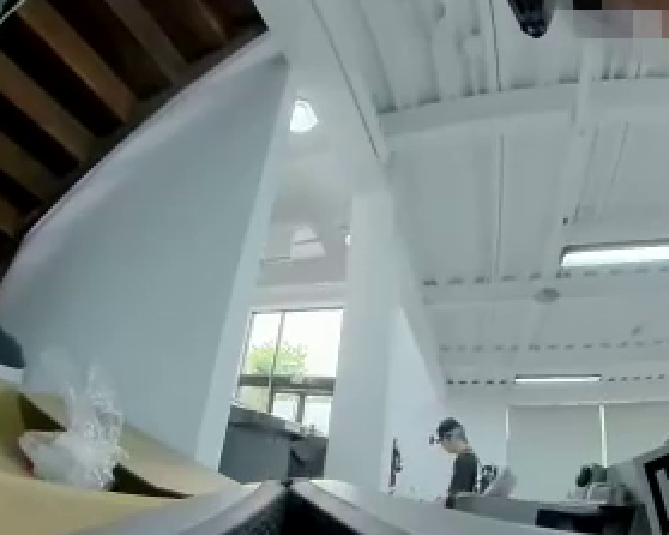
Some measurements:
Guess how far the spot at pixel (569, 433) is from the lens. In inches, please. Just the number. 200.6
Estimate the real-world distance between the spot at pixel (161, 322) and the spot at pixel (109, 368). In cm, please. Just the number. 22.9
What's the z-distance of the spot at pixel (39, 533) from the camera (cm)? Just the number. 20.8
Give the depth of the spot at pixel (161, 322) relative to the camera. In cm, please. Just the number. 93.3
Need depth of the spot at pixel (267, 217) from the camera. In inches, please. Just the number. 44.0
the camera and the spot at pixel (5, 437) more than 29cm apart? Yes
